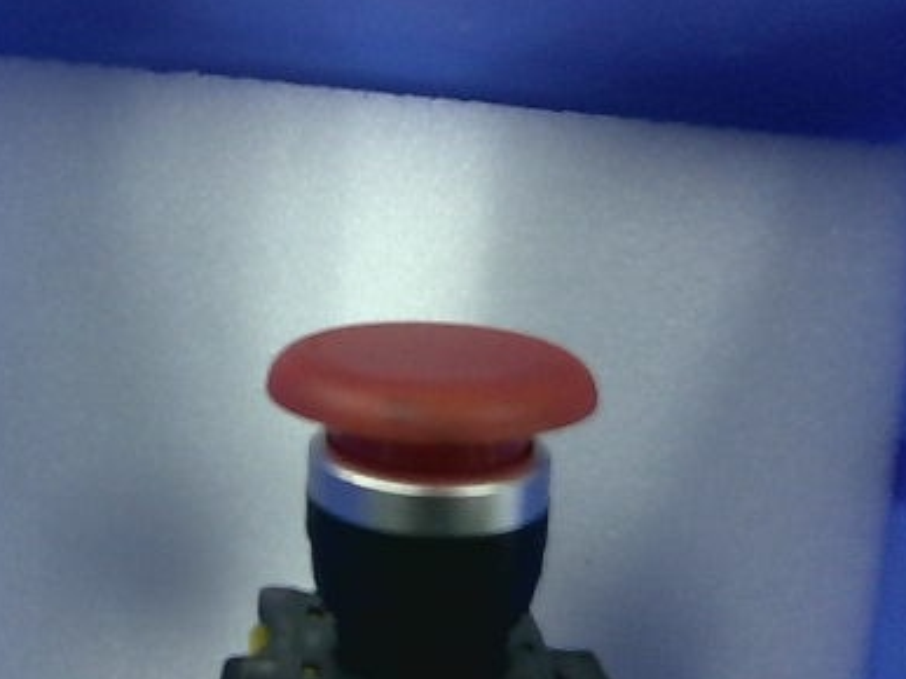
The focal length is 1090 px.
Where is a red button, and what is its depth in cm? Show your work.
Position in the image: (413, 399)
Opposite edges: (277, 401), (595, 401)
Size in pixels = 595 - 277 = 318 px
Actual size ~ 4.2 cm
Depth = focal length * actual size / size in pixels = 1090 * 4.2 / 318 = 14.4 cm
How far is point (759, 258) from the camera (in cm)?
19.1
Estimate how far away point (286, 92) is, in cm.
18.4
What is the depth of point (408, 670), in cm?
13.6
